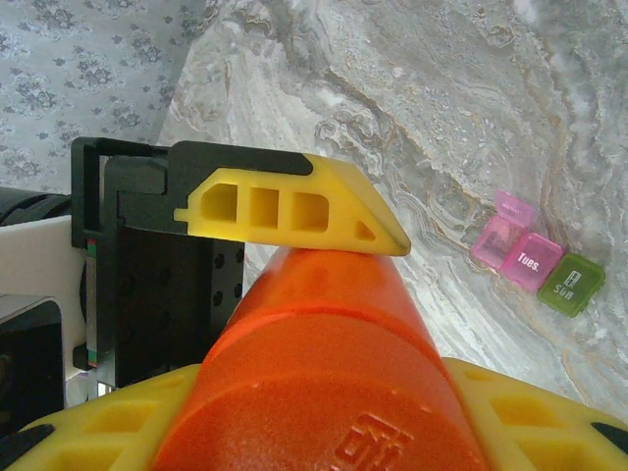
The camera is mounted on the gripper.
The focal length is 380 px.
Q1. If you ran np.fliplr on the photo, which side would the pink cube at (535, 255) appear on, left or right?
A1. left

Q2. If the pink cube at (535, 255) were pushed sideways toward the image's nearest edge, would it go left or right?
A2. right

